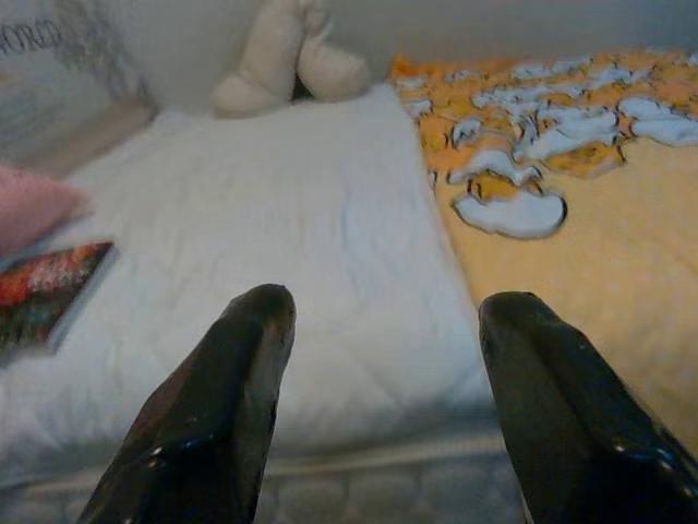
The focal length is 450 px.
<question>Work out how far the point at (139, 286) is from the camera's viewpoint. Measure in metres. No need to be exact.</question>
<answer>0.54 metres</answer>
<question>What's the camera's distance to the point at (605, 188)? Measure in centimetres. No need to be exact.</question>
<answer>55 centimetres</answer>
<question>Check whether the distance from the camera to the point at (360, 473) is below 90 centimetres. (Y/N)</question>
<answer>Y</answer>
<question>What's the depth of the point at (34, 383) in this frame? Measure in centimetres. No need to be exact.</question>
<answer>44 centimetres</answer>
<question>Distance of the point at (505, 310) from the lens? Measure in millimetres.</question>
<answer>93 millimetres</answer>
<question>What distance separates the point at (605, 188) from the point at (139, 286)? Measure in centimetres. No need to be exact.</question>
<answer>59 centimetres</answer>
